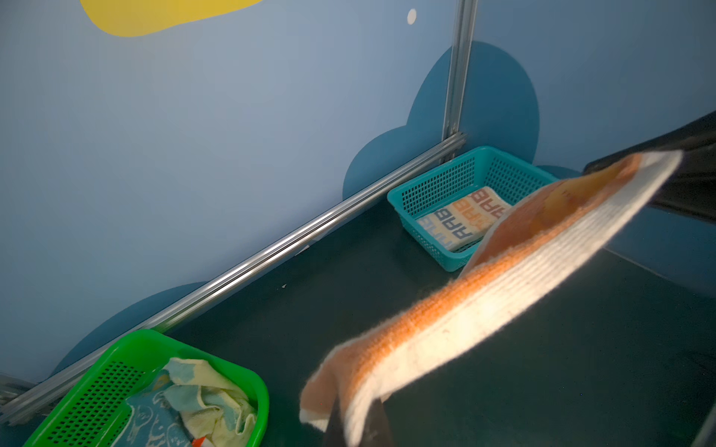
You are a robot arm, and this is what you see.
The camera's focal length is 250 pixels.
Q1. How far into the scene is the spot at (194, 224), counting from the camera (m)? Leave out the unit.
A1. 0.514

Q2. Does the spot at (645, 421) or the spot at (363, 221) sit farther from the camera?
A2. spot at (363, 221)

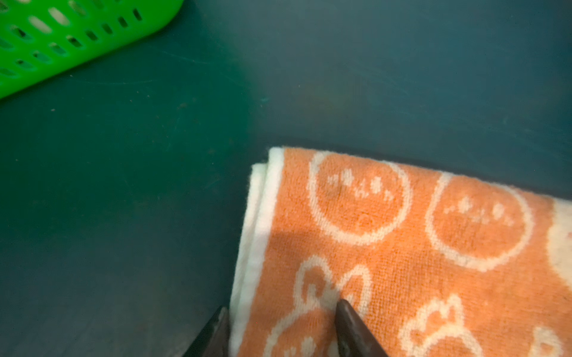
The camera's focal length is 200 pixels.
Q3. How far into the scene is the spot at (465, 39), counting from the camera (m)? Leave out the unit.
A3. 0.129

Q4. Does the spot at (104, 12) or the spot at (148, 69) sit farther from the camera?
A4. spot at (148, 69)

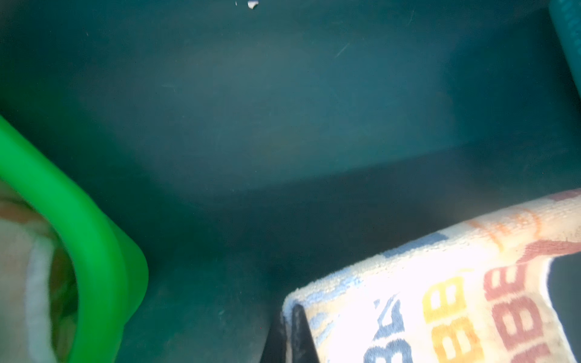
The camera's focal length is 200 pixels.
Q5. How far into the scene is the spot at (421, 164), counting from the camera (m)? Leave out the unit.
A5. 0.203

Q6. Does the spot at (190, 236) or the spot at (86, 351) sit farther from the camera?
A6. spot at (190, 236)

